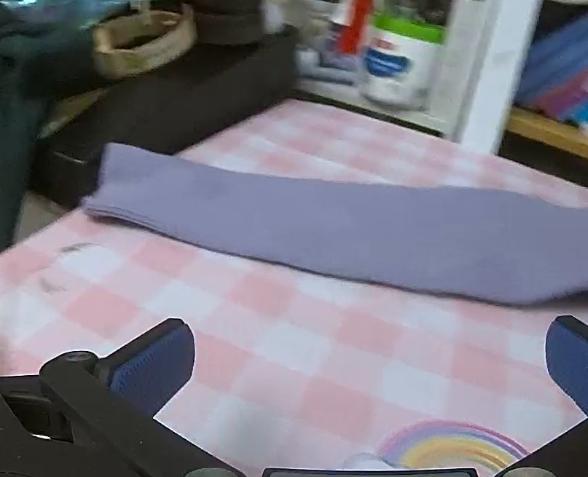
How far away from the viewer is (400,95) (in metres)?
0.595

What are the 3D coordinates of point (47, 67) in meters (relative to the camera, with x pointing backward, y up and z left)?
(-0.328, 0.110, 0.169)

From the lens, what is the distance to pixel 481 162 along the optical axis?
0.495 metres

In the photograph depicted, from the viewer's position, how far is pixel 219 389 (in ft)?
0.645

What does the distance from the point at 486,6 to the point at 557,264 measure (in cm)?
33.2

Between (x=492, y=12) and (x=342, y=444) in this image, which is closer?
(x=342, y=444)

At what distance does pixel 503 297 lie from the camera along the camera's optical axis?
0.279 m

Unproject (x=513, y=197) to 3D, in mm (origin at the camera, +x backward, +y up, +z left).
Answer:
(-388, 30, -165)

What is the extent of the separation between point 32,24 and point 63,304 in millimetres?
228

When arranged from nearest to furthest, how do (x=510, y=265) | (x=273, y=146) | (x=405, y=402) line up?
(x=405, y=402), (x=510, y=265), (x=273, y=146)

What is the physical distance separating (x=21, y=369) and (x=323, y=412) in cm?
11.3

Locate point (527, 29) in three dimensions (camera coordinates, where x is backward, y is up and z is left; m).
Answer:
(-0.465, 0.202, -0.223)

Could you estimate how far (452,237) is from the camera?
12.80 inches

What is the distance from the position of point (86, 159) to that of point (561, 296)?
30.6 cm

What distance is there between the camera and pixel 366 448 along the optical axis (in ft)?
0.599

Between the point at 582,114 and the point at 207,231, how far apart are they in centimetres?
47.9

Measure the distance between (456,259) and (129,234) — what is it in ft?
0.595

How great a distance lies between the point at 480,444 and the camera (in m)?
0.189

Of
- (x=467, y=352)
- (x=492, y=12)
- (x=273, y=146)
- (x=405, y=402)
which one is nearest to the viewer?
(x=405, y=402)

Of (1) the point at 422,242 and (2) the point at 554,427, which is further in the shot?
(1) the point at 422,242

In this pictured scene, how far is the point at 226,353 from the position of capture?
0.215m

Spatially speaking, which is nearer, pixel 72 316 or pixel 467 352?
pixel 72 316

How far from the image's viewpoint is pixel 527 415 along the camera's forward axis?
206 millimetres
